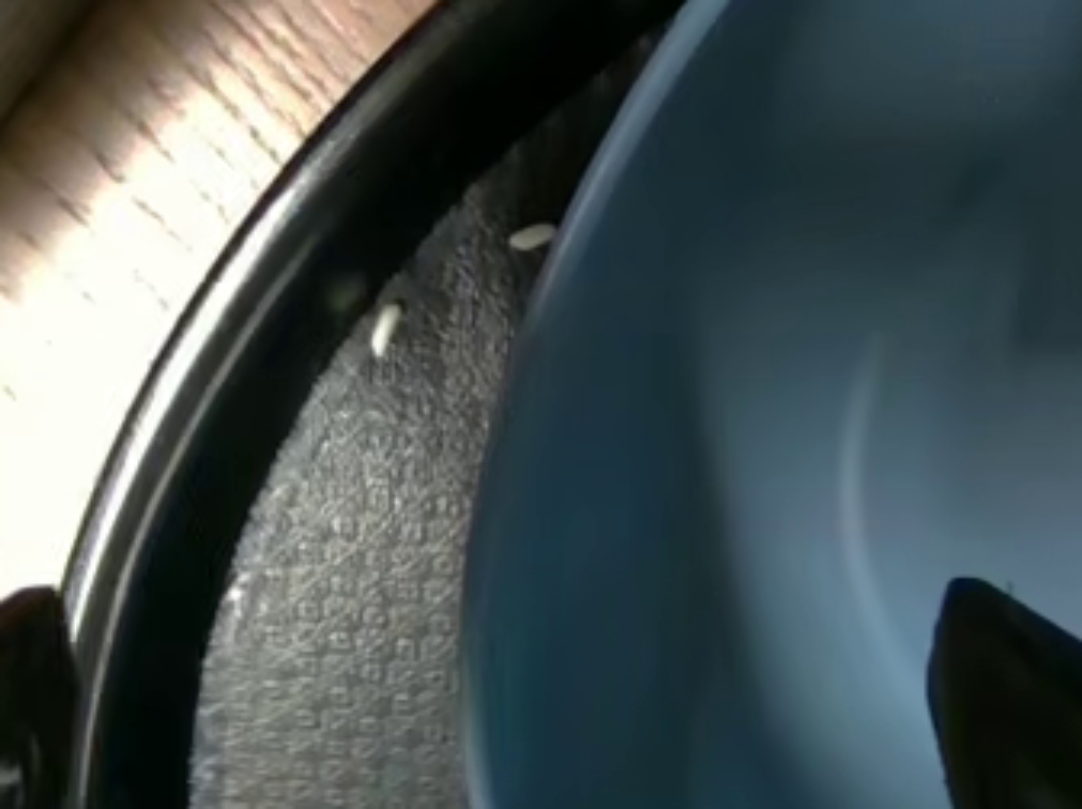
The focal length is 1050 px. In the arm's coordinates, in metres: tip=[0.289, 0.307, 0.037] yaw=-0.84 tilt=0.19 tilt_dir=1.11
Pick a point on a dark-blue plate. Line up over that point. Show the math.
Dark-blue plate: pixel (1029, 200)
Going straight down, the gripper lands at: (501, 672)
Error right in the image ≈ 0.055 m
Error up in the image ≈ 0.038 m
Image right, in the arm's axes = (cos(yaw), sin(yaw)) = (cos(-0.84), sin(-0.84)) = (0.667, -0.745)
Image up, in the arm's axes = (-sin(yaw), cos(yaw)) = (0.745, 0.667)
Move = error right × image right + error up × image up = 0.055 × (0.667, -0.745) + 0.038 × (0.745, 0.667) = (0.065, -0.016) m
Target = tip + move = (0.289, 0.307) + (0.065, -0.016) = (0.354, 0.291) m
Length of the move = √(0.065² + (-0.016)²) = 0.067 m
Lined up already (within 0.02 m)? 0.067 ≥ 0.02, so no
